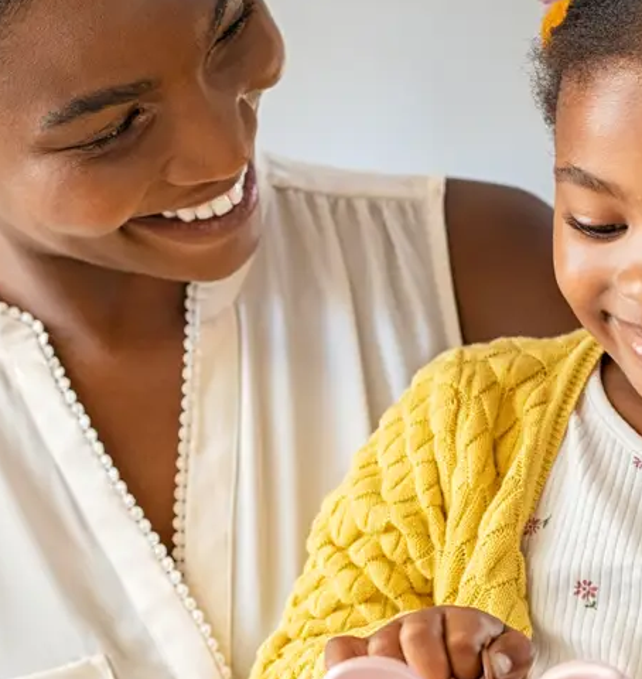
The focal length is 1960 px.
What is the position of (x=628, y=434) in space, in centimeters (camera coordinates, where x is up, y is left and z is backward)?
(-6, -20, -129)

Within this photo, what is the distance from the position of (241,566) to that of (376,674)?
552 mm

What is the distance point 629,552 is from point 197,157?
1.29ft

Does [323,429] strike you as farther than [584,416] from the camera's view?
Yes

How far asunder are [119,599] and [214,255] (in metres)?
0.29

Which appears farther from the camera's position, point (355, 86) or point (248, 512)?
point (355, 86)

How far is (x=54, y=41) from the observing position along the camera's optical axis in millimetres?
1305

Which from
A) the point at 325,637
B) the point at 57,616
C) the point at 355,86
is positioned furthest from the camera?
the point at 355,86

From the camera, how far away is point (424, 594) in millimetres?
1285

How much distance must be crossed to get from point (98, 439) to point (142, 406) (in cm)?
5

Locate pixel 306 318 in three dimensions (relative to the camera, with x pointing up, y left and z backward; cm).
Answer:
(2, 1, -162)

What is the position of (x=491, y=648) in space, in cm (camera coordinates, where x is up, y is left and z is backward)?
(-17, -9, -106)

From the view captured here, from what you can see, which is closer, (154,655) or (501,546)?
(501,546)

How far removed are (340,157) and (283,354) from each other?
14.9 feet

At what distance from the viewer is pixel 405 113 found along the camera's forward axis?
20.3 feet

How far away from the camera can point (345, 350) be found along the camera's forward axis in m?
1.60

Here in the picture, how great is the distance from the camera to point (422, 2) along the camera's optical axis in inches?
244

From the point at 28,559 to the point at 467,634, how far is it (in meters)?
0.52

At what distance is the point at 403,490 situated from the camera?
1.30 metres

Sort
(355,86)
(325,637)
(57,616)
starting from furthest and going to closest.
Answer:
1. (355,86)
2. (57,616)
3. (325,637)

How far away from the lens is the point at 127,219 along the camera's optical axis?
4.48ft

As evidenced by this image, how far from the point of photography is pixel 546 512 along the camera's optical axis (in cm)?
130

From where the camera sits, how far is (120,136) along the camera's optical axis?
1.33 m
